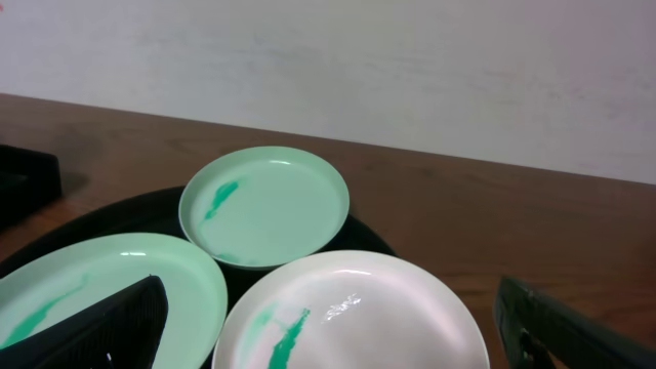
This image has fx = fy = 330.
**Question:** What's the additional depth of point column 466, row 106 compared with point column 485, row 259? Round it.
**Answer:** 8 in

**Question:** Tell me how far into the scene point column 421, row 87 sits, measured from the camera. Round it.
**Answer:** 22 in

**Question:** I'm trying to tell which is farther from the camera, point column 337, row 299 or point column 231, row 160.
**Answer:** Point column 231, row 160

